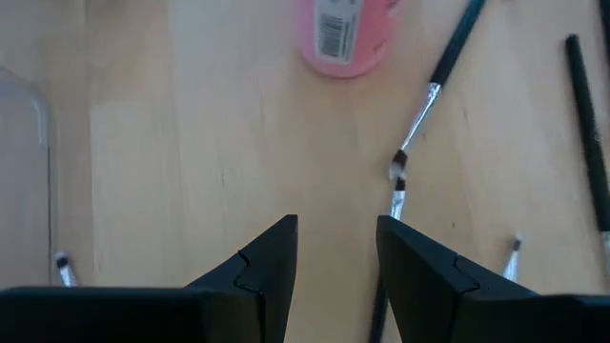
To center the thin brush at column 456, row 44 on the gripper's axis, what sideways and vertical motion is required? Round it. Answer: Right: 7 centimeters / up: 7 centimeters.
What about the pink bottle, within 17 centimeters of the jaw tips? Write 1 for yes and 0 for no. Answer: 1
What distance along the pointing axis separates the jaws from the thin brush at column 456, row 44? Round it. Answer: 8 centimeters.
